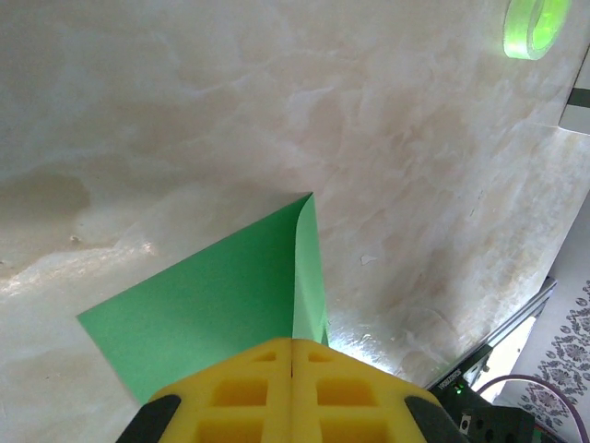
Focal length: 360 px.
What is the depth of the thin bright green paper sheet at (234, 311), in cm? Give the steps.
Actual size ~ 9.8 cm
Endpoints: (117, 372), (320, 267)
Apparent size = sqrt((320 - 117)**2 + (372 - 267)**2) = 229 px
Depth = focal length * actual size / apparent size = 360 * 9.8 / 229 = 15.4 cm
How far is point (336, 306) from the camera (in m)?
0.208
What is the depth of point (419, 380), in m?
0.369
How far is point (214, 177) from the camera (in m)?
0.123
